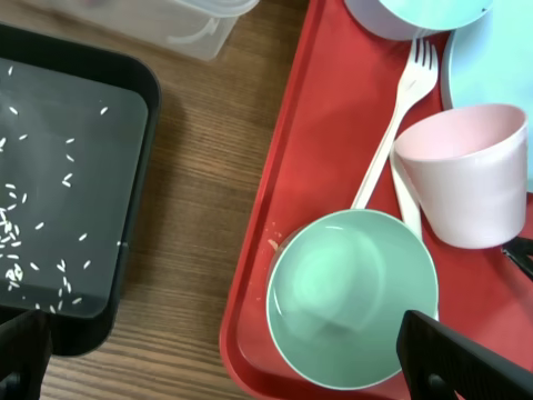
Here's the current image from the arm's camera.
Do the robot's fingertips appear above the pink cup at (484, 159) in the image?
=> No.
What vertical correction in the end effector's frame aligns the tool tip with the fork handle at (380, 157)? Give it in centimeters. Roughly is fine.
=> 2 centimeters down.
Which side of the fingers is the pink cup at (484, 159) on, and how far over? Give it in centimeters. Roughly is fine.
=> 15 centimeters right.
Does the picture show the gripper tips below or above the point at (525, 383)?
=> Above.
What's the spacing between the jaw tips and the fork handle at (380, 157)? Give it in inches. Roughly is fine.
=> 9 inches.
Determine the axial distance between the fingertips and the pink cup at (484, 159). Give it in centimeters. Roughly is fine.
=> 13 centimeters.
